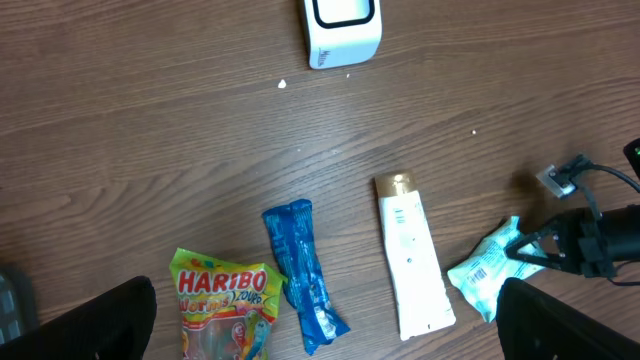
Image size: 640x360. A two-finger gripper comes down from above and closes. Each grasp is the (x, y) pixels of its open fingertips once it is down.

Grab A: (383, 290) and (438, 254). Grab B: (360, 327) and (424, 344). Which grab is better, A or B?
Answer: A

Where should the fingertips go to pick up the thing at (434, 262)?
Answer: [[375, 253], [436, 246]]

